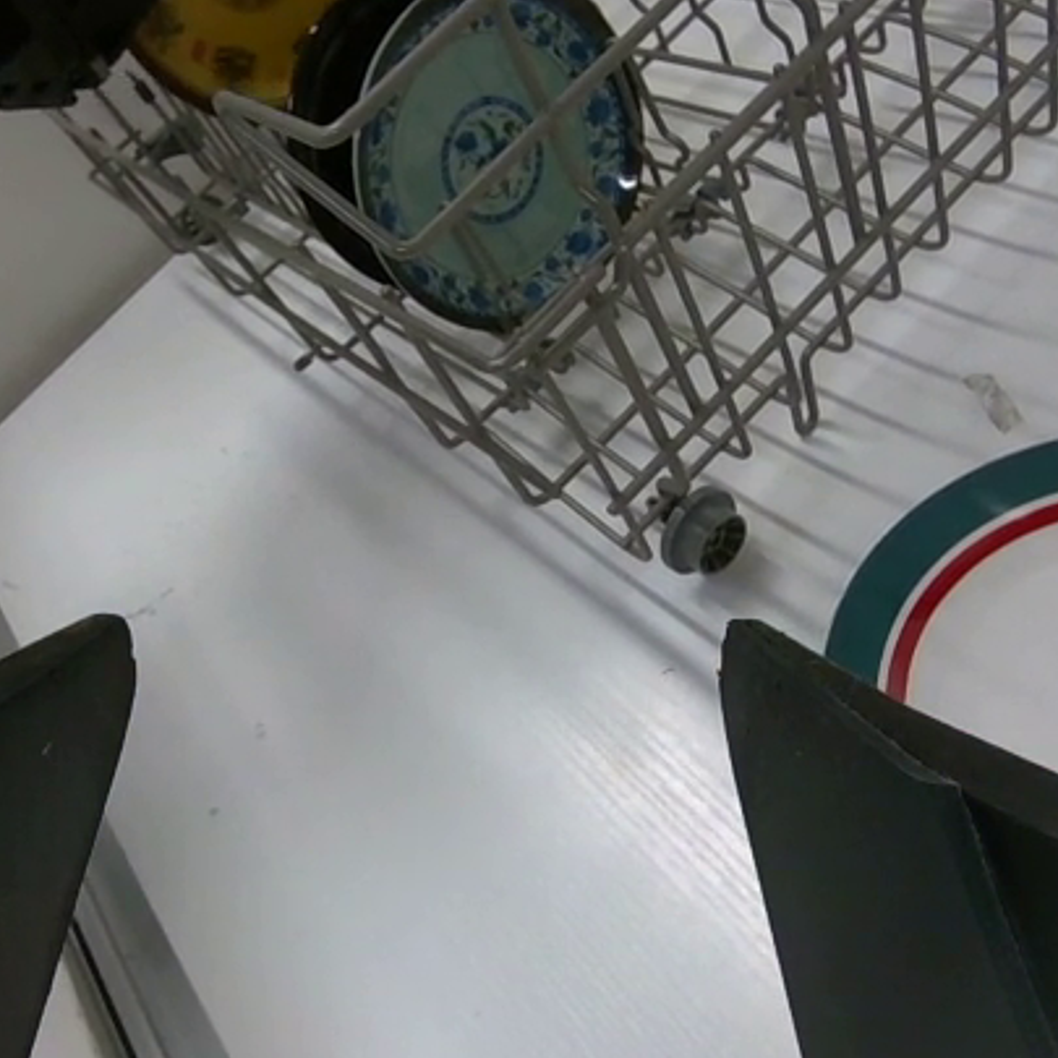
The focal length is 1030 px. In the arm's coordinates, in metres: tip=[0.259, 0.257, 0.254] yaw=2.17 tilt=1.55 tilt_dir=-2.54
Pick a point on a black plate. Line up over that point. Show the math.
Black plate: at (338, 56)
Going straight down, the gripper lands at: (784, 999)
Offset right in the picture: about -0.080 m
Offset up in the picture: about 0.333 m
Picture right, in the arm's axes = (cos(yaw), sin(yaw)) = (cos(2.17), sin(2.17)) = (-0.564, 0.826)
Picture up, in the arm's axes = (-sin(yaw), cos(yaw)) = (-0.826, -0.564)
Move = offset right * picture right + offset up * picture up = -0.080 * (-0.564, 0.826) + 0.333 * (-0.826, -0.564) = (-0.230, -0.254) m
Target = tip + move = (0.259, 0.257) + (-0.230, -0.254) = (0.029, 0.003) m
Distance to move = sqrt((-0.230)^2 + (-0.254)^2) = 0.343 m
Lined up already (within 0.02 m)? 0.343 >= 0.02, so no
